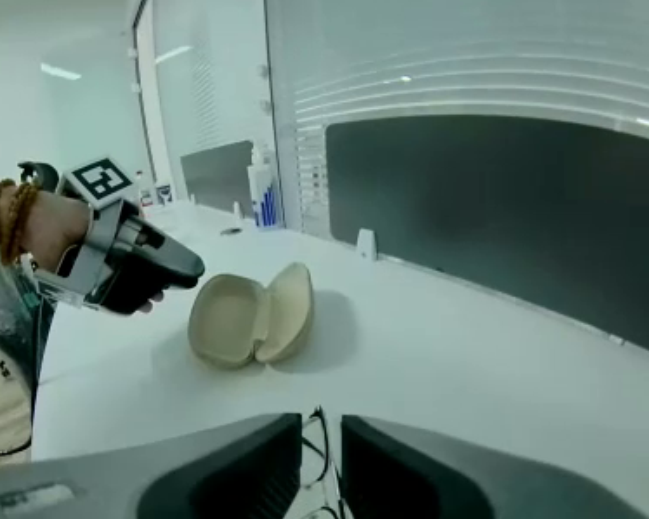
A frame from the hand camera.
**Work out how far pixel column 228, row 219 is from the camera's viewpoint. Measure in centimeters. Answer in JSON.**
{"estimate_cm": 90.8}

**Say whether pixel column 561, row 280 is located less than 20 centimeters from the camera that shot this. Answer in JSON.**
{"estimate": false}

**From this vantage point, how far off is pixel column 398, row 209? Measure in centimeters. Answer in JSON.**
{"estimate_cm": 44.0}

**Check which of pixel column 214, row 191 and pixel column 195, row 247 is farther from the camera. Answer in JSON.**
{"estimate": "pixel column 214, row 191"}

